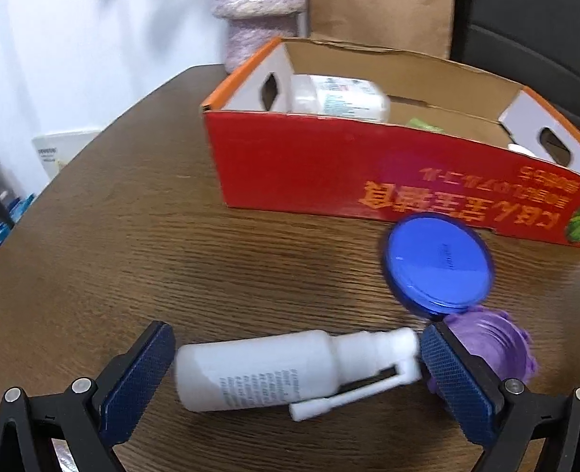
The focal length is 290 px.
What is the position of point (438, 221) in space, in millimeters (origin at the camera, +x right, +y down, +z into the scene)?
(89, -9, 159)

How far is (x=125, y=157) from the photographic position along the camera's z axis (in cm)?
24.2

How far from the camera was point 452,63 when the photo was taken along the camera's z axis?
26.3 cm

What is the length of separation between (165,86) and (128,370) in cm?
43.3

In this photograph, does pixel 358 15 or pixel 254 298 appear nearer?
pixel 254 298

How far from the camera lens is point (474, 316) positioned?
11.3cm

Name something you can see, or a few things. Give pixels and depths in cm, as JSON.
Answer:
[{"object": "blue lid", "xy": [436, 263], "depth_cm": 14.0}, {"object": "white spray bottle", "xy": [271, 375], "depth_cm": 9.4}, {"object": "purple cap", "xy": [495, 347], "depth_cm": 10.5}]

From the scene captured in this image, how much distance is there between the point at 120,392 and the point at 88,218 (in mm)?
174

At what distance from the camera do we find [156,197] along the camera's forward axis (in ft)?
0.65

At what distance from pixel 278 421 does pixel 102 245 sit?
0.15 meters

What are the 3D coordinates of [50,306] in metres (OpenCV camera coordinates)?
(-0.153, 0.044, 0.136)

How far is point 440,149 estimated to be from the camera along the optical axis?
129mm

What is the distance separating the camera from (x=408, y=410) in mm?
104

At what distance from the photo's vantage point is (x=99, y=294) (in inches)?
5.69

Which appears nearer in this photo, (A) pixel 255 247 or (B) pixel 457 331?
(B) pixel 457 331

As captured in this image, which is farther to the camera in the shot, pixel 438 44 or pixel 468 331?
pixel 438 44

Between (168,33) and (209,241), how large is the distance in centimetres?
49.5

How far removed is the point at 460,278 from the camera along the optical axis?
134 millimetres
